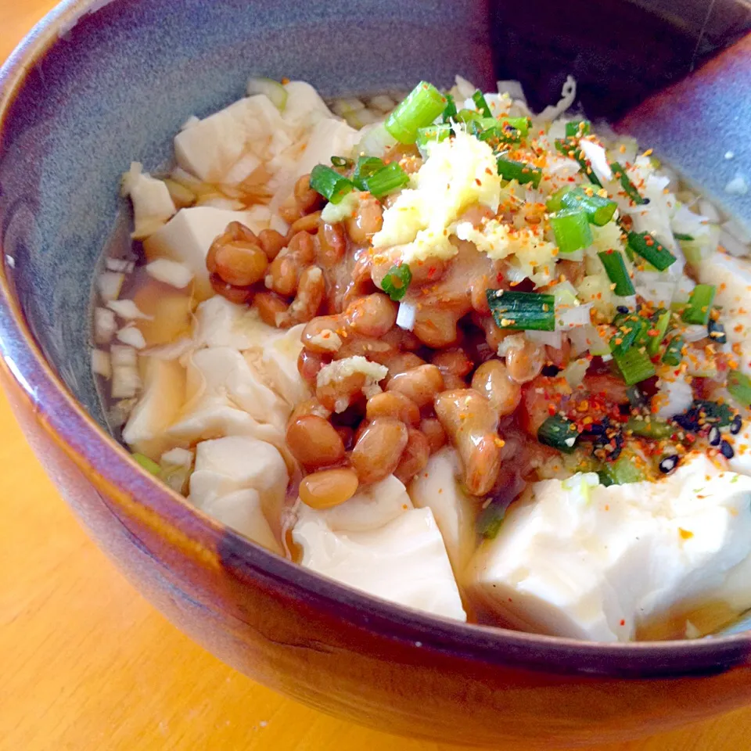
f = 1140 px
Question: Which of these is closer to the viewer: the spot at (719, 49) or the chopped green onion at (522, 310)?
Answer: chopped green onion at (522, 310)

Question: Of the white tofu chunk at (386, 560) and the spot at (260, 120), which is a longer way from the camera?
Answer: spot at (260, 120)

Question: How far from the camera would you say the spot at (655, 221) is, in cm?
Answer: 21.3

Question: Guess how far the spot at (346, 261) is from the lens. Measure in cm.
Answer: 20.3

